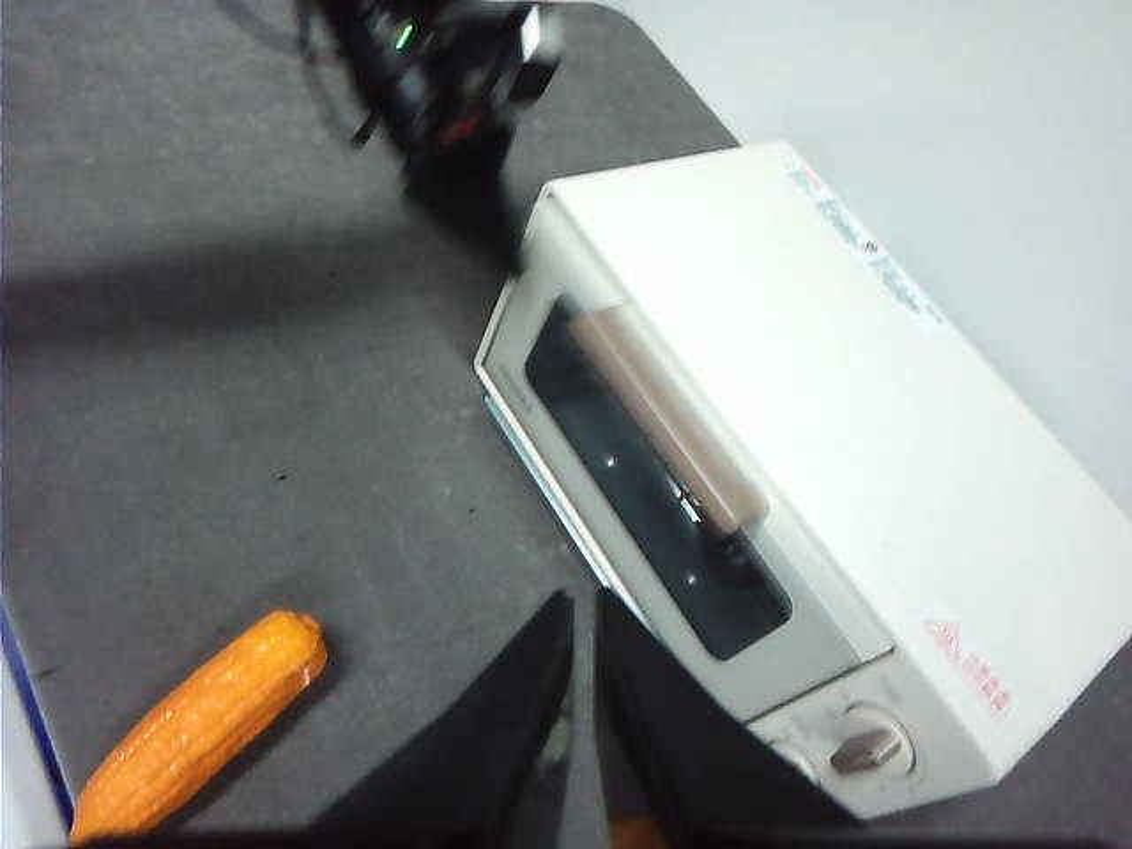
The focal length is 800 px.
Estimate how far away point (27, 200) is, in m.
0.551
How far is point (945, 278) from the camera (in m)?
0.758
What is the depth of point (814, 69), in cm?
79.9
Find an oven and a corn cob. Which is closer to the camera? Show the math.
Oven: pixel (779, 354), depth ≈ 42.0 cm
Corn cob: pixel (204, 717), depth ≈ 37.9 cm
Depths: 37.9 < 42.0
Closer: corn cob
